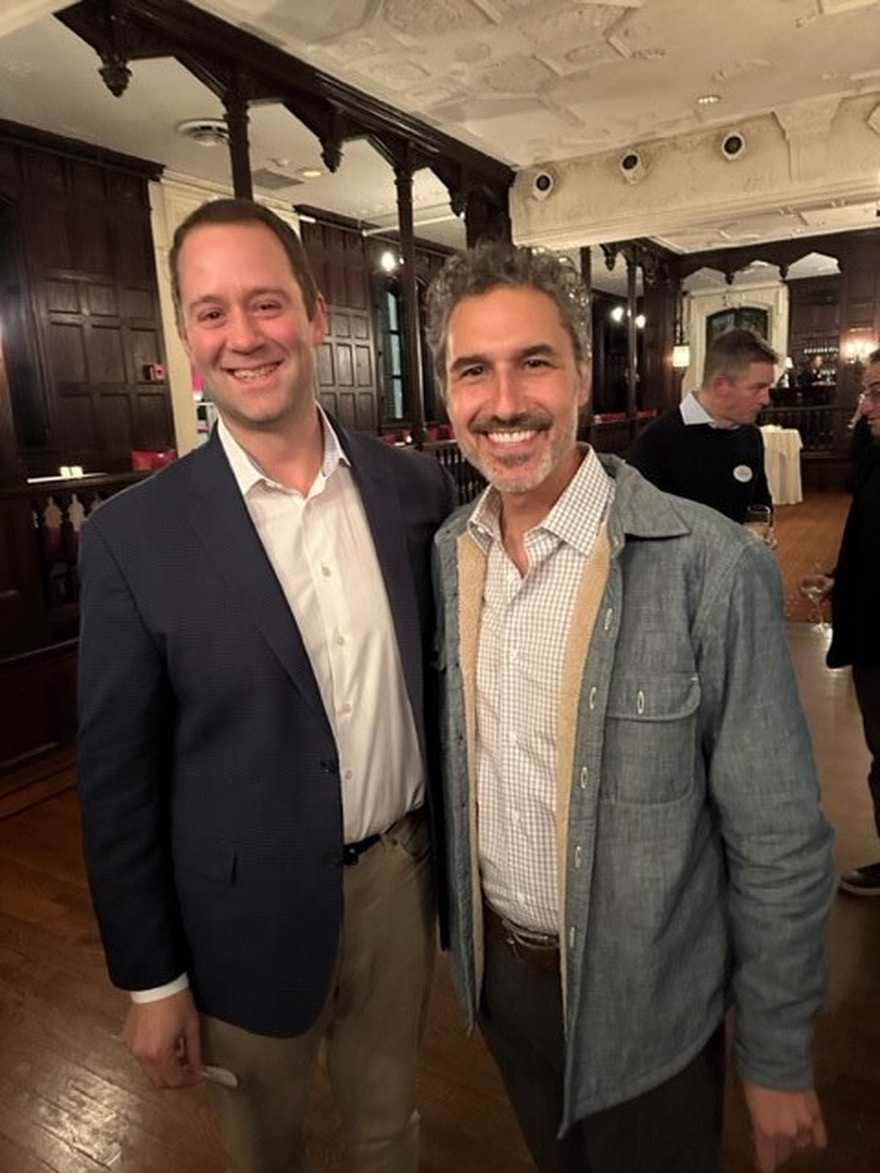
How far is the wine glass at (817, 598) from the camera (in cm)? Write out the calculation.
Opposite edges: (823, 572), (820, 630)
Real size ≈ 20.4 cm
Size in pixels = sqrt((823 - 820)^2 + (630 - 572)^2) = 58 px
Focal length ≈ 800 px
Depth = focal length * real size / size in pixels = 800 * 20.4 / 58 = 281.4 cm
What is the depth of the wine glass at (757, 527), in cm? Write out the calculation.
Opposite edges: (764, 505), (765, 544)
Real size ≈ 16.1 cm
Size in pixels = sqrt((765 - 764)^2 + (544 - 505)^2) = 39 px
Depth = focal length * real size / size in pixels = 800 * 16.1 / 39 = 330.3 cm
